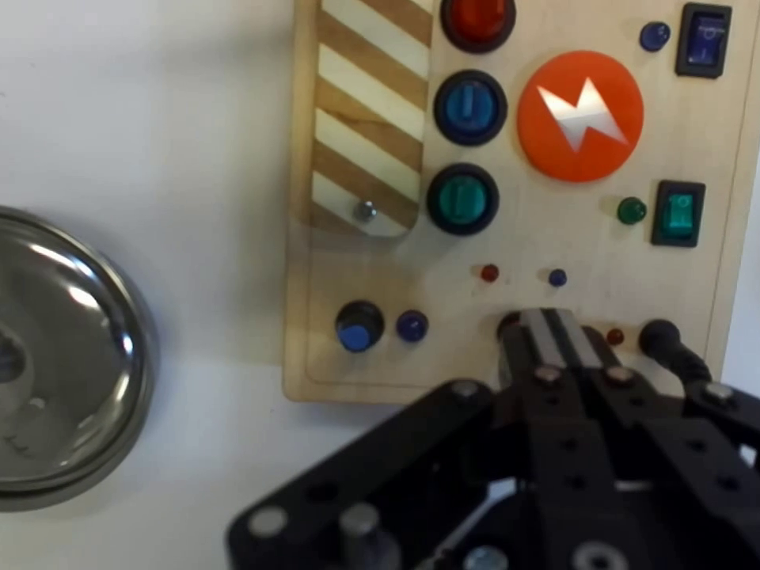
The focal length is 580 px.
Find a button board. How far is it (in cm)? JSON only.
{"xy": [530, 213], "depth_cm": 18.6}
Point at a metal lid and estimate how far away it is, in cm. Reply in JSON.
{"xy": [43, 302], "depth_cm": 17.7}
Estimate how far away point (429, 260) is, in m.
0.187
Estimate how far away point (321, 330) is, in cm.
18.9
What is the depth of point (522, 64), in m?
0.177
